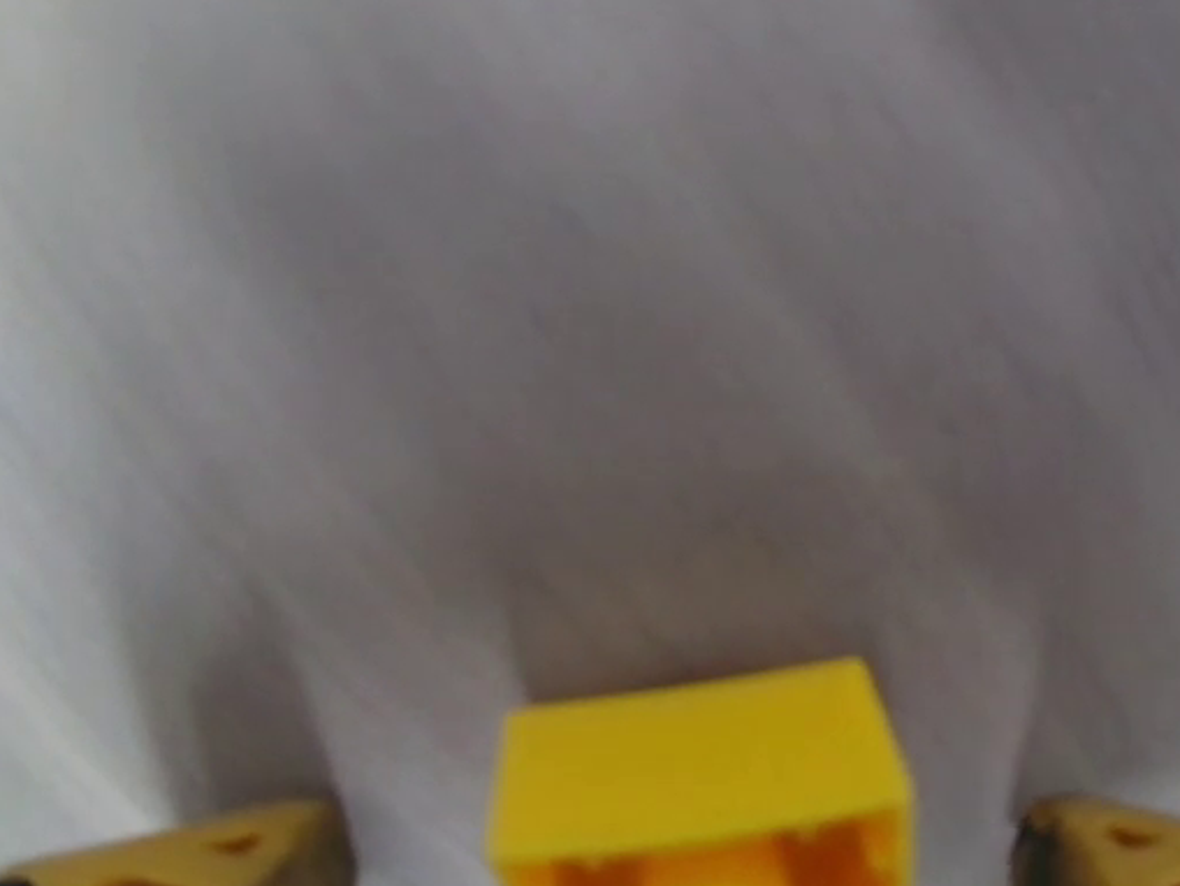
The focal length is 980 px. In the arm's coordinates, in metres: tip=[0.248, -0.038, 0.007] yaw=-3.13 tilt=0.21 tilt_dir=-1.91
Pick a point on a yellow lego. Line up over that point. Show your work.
Yellow lego: at (703, 768)
Going straight down, the gripper lands at: (685, 865)
Offset right in the picture: about 0.000 m
Offset up in the picture: about 0.023 m
Picture right, in the arm's axes = (cos(yaw), sin(yaw)) = (cos(-3.13), sin(-3.13)) = (-1.000, -0.012)
Picture up, in the arm's axes = (-sin(yaw), cos(yaw)) = (0.012, -1.000)
Move = offset right * picture right + offset up * picture up = 0.000 * (-1.000, -0.012) + 0.023 * (0.012, -1.000) = (0.000, -0.023) m
Goal = tip + move = (0.248, -0.038) + (0.000, -0.023) = (0.248, -0.061) m
Length of the move = sqrt(0.000^2 + (-0.023)^2) = 0.023 m
Lined up already (within 0.02 m)? 0.023 >= 0.02, so no
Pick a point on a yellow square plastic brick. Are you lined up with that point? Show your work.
Yellow square plastic brick: at (703, 852)
Going straight down, the gripper lands at: (685, 865)
Offset right in the picture: about -0.001 m
Offset up in the picture: about 0.018 m
Picture right, in the arm's axes = (cos(yaw), sin(yaw)) = (cos(-3.13), sin(-3.13)) = (-1.000, -0.012)
Picture up, in the arm's axes = (-sin(yaw), cos(yaw)) = (0.012, -1.000)
Move = offset right * picture right + offset up * picture up = -0.001 * (-1.000, -0.012) + 0.018 * (0.012, -1.000) = (0.001, -0.018) m
Goal = tip + move = (0.248, -0.038) + (0.001, -0.018) = (0.249, -0.056) m
Length of the move = sqrt(0.001^2 + (-0.018)^2) = 0.018 m
Lined up (within 0.02 m)? 0.018 < 0.02, so yes
